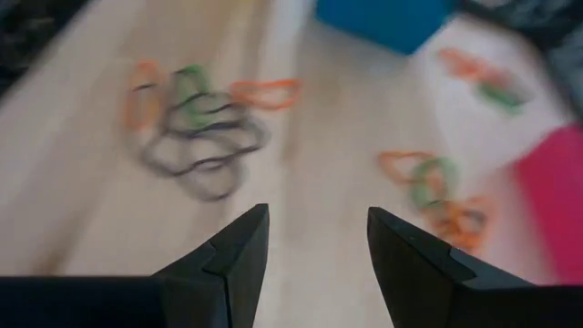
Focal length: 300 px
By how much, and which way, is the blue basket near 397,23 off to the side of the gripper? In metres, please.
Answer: Roughly 0.134 m to the right for the blue basket near 397,23.
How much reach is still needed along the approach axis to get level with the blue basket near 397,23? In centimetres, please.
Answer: 35.5 cm in the pointing direction.
